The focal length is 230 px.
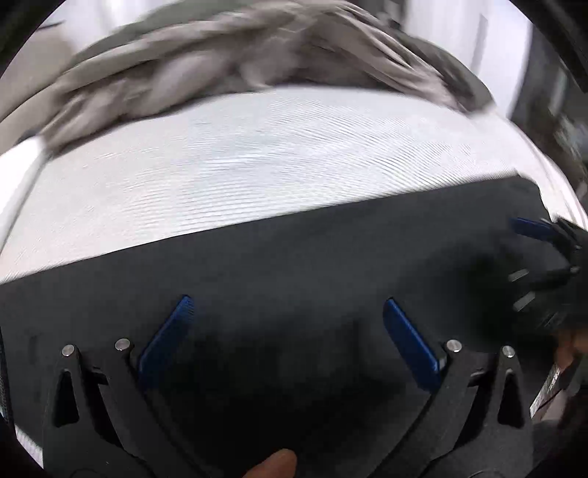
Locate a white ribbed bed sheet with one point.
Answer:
(257, 165)

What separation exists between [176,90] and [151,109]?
78 millimetres

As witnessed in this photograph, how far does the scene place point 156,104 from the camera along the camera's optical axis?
0.410 metres

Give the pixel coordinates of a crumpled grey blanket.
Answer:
(239, 62)

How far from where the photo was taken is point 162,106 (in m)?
0.423

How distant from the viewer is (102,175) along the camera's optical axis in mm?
344

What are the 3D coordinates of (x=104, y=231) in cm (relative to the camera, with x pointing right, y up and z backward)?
(-27.7, 0.8, -26.0)

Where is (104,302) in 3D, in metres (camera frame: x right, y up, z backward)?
(-0.213, -0.077, -0.190)

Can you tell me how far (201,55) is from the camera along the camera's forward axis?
36.6 centimetres

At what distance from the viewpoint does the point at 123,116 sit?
0.402 m

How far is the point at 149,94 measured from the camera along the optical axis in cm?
38.5

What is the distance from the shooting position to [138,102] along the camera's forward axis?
15.27 inches

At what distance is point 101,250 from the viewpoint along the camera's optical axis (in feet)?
0.781

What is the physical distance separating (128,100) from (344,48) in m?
0.526
